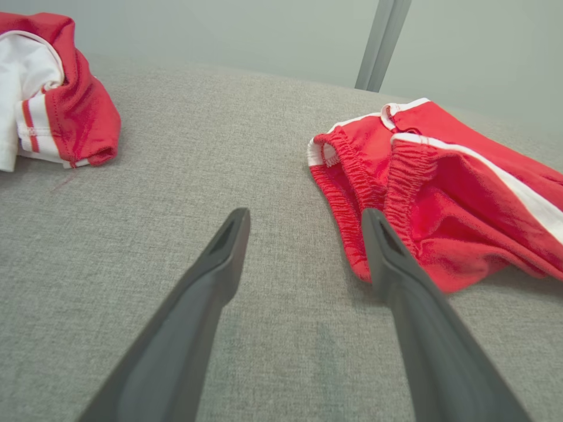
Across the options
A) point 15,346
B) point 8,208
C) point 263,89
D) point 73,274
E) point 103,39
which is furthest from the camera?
point 103,39

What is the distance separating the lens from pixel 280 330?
145 mm

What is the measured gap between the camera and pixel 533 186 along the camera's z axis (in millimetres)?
166

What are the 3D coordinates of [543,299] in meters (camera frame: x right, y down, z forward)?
(0.167, 0.057, 0.168)

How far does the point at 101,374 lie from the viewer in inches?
5.00

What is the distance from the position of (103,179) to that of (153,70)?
201mm

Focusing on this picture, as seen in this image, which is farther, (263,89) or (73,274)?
(263,89)

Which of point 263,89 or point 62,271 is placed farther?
point 263,89

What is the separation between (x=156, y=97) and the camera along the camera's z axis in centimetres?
28.3

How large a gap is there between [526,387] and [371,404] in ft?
0.282

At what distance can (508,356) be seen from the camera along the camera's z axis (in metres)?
0.146

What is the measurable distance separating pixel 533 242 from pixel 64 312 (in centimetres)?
25.0

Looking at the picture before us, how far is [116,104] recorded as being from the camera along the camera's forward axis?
10.52 inches

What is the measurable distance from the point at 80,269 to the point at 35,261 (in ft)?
0.082

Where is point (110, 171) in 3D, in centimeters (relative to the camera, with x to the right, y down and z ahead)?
(-11.8, -2.8, 20.2)

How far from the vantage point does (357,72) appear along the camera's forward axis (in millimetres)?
665

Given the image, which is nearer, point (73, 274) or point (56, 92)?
point (73, 274)

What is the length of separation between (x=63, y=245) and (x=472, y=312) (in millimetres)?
235

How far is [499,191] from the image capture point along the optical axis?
151 millimetres

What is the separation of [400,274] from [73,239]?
0.174 meters

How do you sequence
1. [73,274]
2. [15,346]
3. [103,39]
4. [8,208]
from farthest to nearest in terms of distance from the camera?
1. [103,39]
2. [8,208]
3. [73,274]
4. [15,346]

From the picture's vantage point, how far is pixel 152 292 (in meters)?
0.150

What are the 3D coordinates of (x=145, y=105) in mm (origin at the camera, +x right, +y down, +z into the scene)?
(-126, -99, 269)
